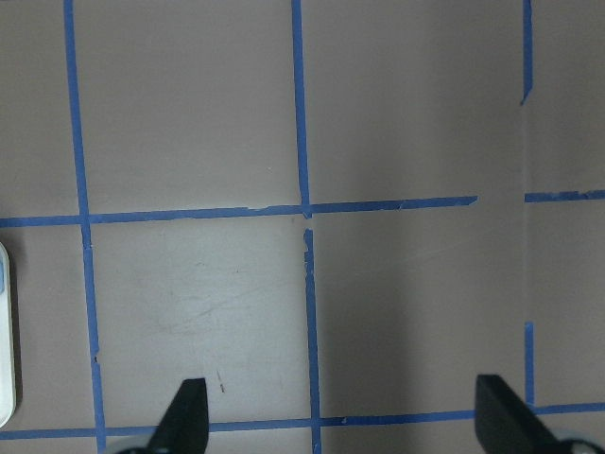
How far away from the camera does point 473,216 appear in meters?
0.474

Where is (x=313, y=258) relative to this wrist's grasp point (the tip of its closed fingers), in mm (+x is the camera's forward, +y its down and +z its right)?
(315, -23, -5)

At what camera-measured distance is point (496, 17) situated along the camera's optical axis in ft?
1.506

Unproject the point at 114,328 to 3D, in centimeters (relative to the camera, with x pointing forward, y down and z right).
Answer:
(47.9, 11.2, -21.0)

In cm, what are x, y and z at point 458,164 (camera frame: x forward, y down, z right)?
(47.0, -6.7, 16.3)

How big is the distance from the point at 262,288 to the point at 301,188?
0.381ft

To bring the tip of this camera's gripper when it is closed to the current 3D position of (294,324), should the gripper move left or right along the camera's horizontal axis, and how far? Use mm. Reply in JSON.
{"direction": "left", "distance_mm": 25}

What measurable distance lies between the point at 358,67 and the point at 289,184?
5.64 inches

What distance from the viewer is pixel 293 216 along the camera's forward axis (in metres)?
0.472

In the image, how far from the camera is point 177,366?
48.3cm

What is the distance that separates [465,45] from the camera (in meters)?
0.461

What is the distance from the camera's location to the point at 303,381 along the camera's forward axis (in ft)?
1.591

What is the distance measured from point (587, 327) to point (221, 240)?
0.416 metres

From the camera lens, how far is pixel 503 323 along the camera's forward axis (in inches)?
18.99

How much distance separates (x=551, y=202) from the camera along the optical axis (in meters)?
0.473

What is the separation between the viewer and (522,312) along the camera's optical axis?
0.482 m

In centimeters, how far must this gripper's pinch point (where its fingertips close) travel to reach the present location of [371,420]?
37.0

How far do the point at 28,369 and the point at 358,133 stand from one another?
0.444 m

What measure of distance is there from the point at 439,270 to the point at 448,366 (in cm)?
10.9

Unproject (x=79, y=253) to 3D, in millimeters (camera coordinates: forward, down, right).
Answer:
(473, 30, -245)

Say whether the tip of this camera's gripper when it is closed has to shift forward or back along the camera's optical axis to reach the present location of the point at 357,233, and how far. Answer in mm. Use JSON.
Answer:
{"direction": "forward", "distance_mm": 313}

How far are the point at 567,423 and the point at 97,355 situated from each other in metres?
0.532
